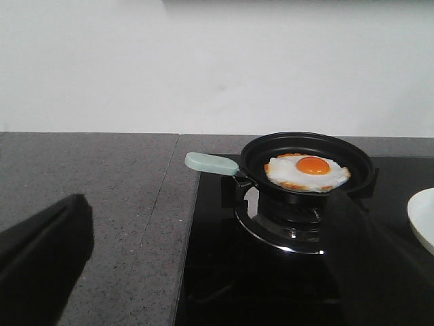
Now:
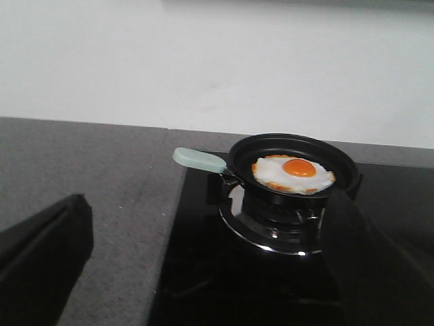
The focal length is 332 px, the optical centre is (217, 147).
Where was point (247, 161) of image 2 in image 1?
[260, 162]
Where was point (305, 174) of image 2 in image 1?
[319, 172]
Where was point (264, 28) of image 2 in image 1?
[268, 28]
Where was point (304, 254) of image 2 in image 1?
[324, 253]
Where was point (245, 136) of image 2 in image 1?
[255, 136]
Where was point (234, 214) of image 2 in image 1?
[251, 216]
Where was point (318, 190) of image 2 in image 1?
[333, 187]
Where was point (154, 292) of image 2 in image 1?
[178, 299]
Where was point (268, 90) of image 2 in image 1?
[276, 89]
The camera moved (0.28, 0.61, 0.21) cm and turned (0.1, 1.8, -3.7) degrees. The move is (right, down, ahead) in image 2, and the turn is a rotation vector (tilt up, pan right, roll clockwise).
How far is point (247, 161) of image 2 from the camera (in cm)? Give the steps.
In image 1: (260, 162)
Lens distortion: small
Corrected for the turn = (260, 162) rotated by (-0.1, -1.8, 3.7) degrees = (248, 165)
Parallax in y = 165 − 161 = 4 px, too small to triangulate
Depth by eye ≈ 47.5 cm
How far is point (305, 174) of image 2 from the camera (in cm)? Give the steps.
In image 1: (319, 172)
Lens distortion: small
Corrected for the turn = (319, 172) rotated by (-0.1, -1.8, 3.7) degrees = (306, 178)
Parallax in y = 178 − 174 = 4 px, too small to triangulate
Depth by eye ≈ 43.2 cm
